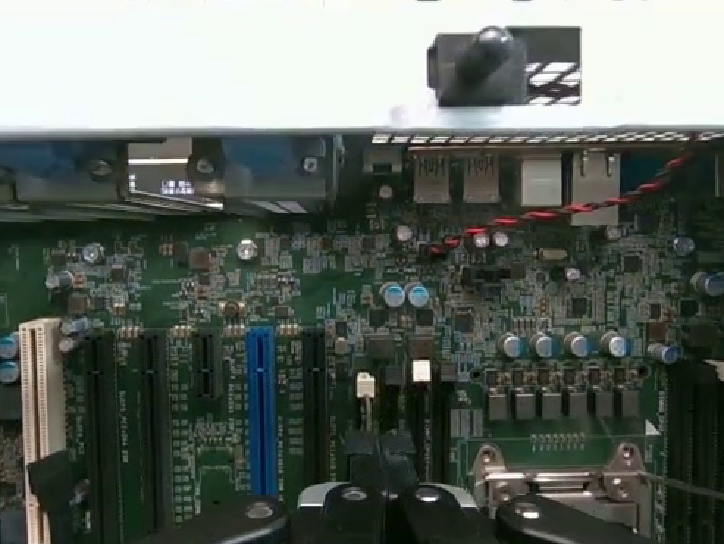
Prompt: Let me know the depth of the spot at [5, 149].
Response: 0.096 m.

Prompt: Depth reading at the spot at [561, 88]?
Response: 0.074 m.

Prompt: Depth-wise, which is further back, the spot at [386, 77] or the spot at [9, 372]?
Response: The spot at [9, 372].

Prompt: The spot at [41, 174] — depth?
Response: 0.104 m.

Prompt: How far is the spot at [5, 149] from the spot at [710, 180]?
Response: 0.216 m.

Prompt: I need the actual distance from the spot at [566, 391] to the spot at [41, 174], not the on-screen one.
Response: 0.196 m.

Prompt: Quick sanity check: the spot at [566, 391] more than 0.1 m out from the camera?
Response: Yes.

